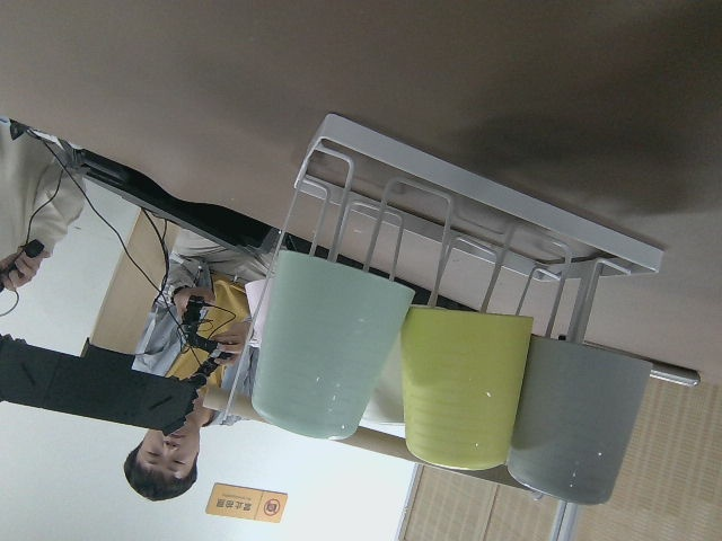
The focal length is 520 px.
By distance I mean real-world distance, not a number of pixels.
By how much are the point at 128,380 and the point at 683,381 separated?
1.071 meters

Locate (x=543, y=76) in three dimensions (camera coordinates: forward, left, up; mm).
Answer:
(191, -66, 72)

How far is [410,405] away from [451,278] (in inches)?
15.42

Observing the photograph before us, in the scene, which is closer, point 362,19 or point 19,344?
point 362,19

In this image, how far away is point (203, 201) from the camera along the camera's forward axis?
0.629m

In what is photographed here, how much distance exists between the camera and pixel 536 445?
28.2 centimetres

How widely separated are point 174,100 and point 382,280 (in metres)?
0.197

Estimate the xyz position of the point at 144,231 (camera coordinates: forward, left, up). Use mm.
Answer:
(1166, 481, 93)

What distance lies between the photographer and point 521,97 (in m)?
0.209

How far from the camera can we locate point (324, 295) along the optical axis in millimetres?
244

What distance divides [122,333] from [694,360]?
107.8 cm

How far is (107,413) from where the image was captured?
1.141m

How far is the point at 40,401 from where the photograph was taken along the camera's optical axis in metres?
1.082

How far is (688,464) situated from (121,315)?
1409 mm

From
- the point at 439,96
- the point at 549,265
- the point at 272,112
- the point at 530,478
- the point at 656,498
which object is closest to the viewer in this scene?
the point at 439,96

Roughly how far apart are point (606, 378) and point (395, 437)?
0.135 metres

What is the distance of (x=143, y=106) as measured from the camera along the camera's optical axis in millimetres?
369

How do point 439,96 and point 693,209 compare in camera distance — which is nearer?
point 439,96

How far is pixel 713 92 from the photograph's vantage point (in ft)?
0.558

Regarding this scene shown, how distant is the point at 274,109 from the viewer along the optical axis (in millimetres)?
302

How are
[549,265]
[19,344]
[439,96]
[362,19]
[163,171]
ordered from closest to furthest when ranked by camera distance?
1. [362,19]
2. [439,96]
3. [549,265]
4. [163,171]
5. [19,344]

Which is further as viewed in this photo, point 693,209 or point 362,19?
point 693,209

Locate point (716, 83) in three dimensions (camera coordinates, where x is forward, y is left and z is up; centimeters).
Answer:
(16.5, -11.3, 6.0)
